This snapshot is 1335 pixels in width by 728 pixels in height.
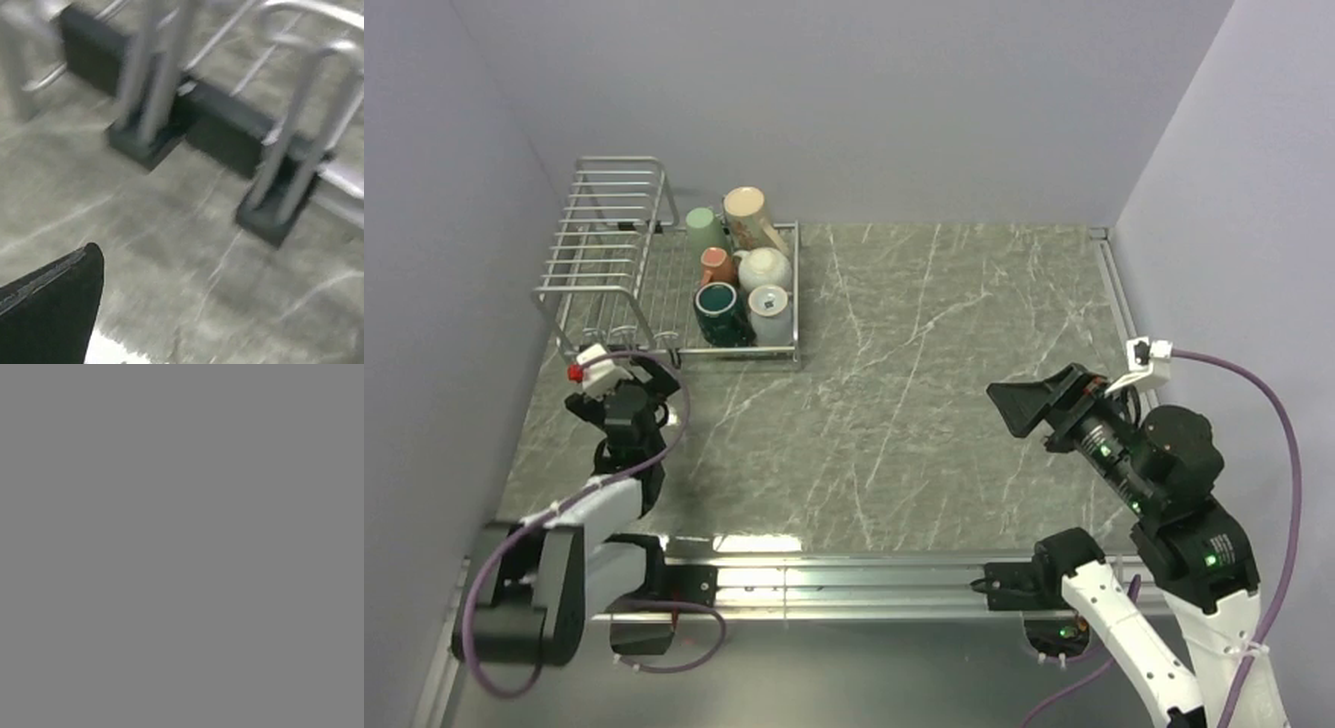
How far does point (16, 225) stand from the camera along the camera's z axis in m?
0.239

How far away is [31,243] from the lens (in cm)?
23.5

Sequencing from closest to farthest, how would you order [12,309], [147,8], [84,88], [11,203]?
[12,309]
[147,8]
[11,203]
[84,88]

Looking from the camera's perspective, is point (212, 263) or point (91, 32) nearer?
point (91, 32)

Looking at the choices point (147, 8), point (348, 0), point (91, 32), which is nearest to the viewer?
point (147, 8)

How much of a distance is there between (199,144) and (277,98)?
4.07 inches

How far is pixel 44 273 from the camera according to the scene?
0.126 metres

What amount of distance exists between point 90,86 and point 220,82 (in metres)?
0.101

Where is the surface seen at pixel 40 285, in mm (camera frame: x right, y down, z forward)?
(-30, 22, 118)

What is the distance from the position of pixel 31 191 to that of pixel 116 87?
78 millimetres

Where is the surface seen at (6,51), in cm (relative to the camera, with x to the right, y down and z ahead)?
(-7.0, -5.3, 22.9)

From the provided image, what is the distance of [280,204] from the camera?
17.7cm

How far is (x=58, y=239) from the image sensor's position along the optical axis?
0.775 feet

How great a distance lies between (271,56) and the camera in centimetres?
29.8

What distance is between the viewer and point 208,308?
0.223m

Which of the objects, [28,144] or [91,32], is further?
[28,144]

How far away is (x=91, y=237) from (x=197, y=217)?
0.048 m

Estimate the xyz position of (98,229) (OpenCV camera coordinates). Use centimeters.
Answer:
(-3.6, 2.1, 23.9)

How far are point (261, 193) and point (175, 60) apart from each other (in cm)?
5.2

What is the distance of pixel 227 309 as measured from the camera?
22.3cm

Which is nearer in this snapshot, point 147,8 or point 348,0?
point 147,8

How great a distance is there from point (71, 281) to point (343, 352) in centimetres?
13.5

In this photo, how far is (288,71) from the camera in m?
0.294
